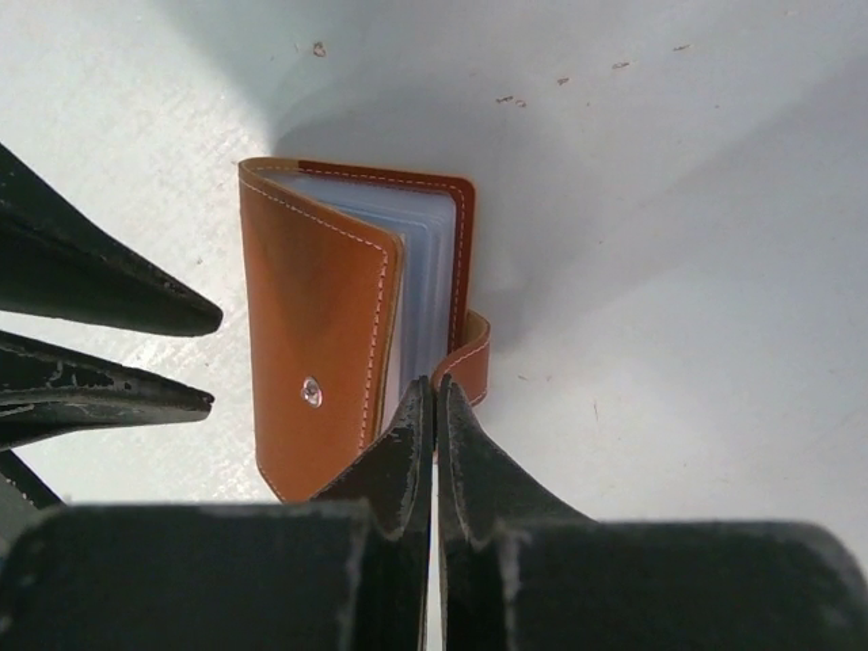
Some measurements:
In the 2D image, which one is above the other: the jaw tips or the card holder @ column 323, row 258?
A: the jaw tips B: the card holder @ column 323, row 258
B
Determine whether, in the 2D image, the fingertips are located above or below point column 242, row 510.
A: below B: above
B
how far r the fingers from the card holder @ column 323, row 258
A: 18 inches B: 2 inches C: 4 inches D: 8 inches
B
